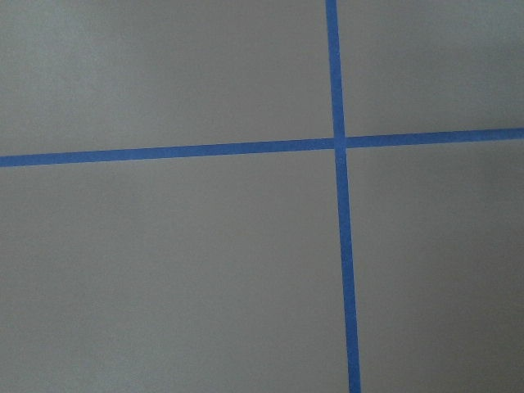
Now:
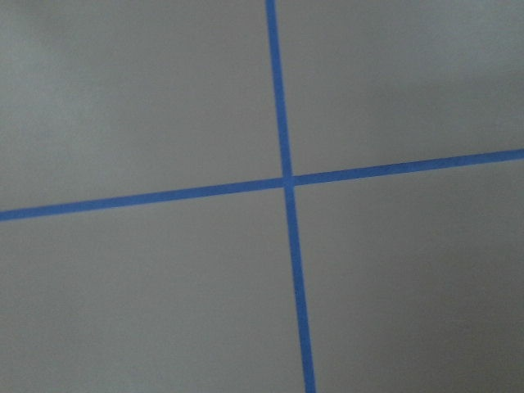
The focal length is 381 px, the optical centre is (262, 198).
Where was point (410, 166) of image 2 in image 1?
[474, 134]
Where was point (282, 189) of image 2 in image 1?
[332, 150]
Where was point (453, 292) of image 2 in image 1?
[512, 272]
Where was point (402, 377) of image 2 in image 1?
[450, 358]
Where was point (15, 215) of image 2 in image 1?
[39, 163]
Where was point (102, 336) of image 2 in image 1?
[130, 298]
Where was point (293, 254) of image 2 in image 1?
[341, 221]
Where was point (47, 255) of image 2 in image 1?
[73, 208]
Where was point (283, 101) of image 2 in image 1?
[339, 54]
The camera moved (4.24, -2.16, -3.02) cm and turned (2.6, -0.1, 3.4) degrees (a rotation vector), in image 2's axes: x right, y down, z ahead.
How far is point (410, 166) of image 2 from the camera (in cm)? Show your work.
Match in image 1: (474, 134)
Lens distortion: small
Corrected for the turn = (474, 134) rotated by (-2.6, 0.1, -3.4) degrees = (470, 139)
Shift in x = 470 - 410 = 60 px
Pixels from centre = 470 - 262 = 208 px
Depth = (focal length * move right - pixels from centre * move ahead) / shift = (381 * 4.24 - 208 * (-3.02)) / 60 = (1615.44 - (-628.16)) / 60 = 2243.6 / 60 = 37.4 cm
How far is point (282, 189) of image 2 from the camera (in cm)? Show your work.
Match in image 1: (332, 150)
Lens distortion: small
Corrected for the turn = (332, 150) rotated by (-2.6, 0.1, -3.4) degrees = (330, 163)
Shift in x = 330 - 282 = 48 px
Pixels from centre = 330 - 262 = 68 px
Depth = (focal length * move right - pixels from centre * move ahead) / shift = (381 * 4.24 - 68 * (-3.02)) / 48 = (1615.44 - (-205.36)) / 48 = 1820.8 / 48 = 37.9 cm
